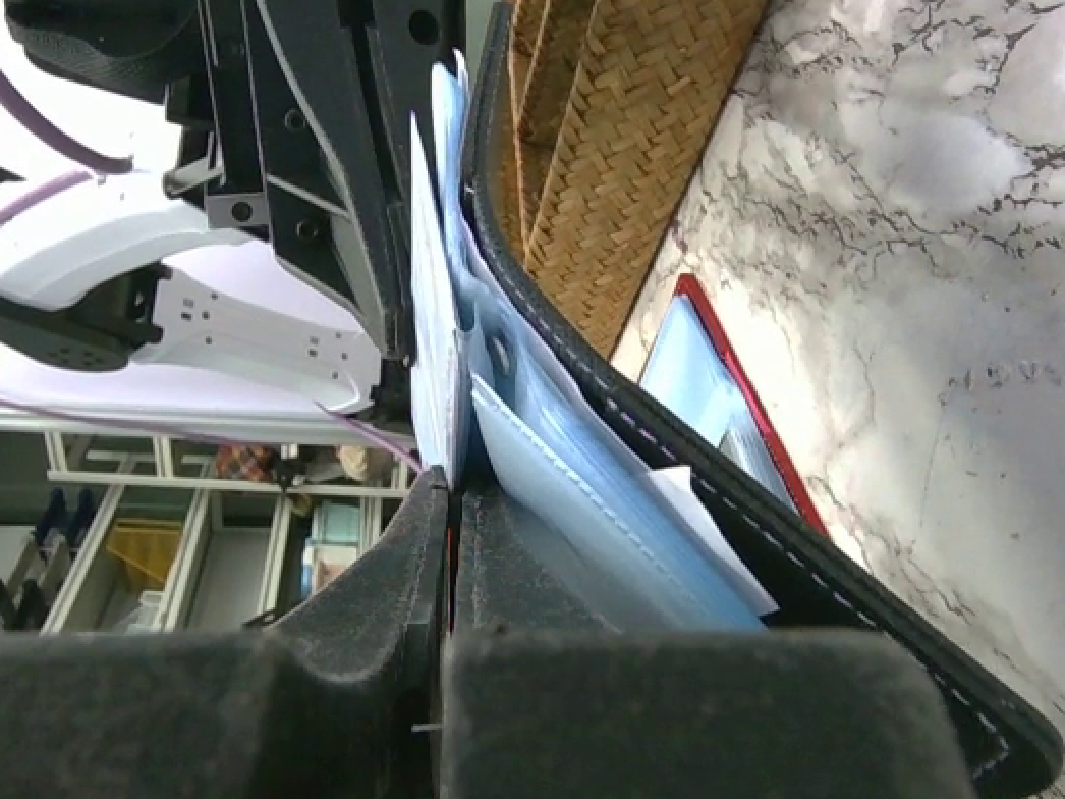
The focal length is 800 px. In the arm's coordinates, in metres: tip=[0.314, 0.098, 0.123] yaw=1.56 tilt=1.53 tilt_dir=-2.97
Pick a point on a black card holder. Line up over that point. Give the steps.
Black card holder: pixel (1011, 744)
Going straight down, the gripper lands at: (997, 521)
Gap right in the image: about 0.055 m
Gap up in the image: about -0.049 m
Image right, in the arm's axes = (cos(yaw), sin(yaw)) = (cos(1.56), sin(1.56)) = (0.011, 1.000)
Image up, in the arm's axes = (-sin(yaw), cos(yaw)) = (-1.000, 0.011)
Move = gap right * image right + gap up * image up = 0.055 * (0.011, 1.000) + (-0.049) * (-1.000, 0.011) = (0.050, 0.054) m
Goal = tip + move = (0.314, 0.098) + (0.050, 0.054) = (0.364, 0.152) m
Distance to move = sqrt(0.050^2 + 0.054^2) = 0.074 m
Already lined up (within 0.02 m)? 0.074 >= 0.02, so no
